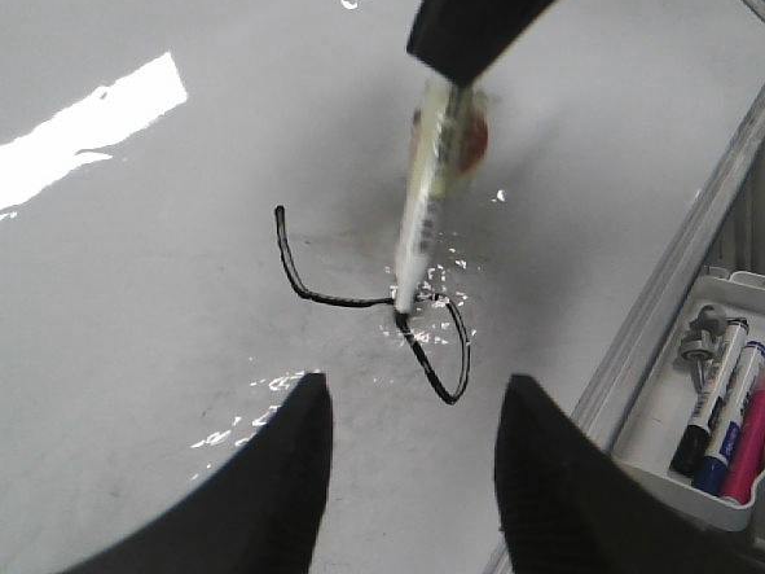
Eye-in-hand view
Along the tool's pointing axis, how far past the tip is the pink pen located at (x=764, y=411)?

26.7 cm

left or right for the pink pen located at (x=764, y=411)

right

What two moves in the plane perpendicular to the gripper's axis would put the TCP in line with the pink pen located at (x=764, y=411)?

24.0 cm to the right, then 19.1 cm down

